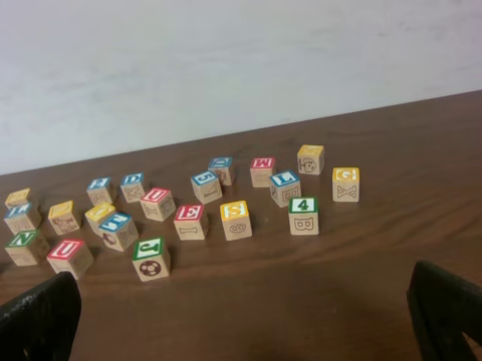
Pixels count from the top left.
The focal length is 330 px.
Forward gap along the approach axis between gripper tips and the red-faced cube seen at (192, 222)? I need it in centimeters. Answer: 23.8
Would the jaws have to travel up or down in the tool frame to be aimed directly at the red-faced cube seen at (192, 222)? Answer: down
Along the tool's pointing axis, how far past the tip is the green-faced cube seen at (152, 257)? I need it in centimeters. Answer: 18.9
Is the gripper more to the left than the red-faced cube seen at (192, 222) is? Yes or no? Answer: no
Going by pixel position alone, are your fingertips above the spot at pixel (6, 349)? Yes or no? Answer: yes
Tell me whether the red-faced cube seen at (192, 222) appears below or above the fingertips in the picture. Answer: above
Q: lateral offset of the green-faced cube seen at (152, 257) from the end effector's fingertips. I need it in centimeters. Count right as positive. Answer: -8.5
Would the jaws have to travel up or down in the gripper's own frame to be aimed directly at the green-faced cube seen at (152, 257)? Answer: down
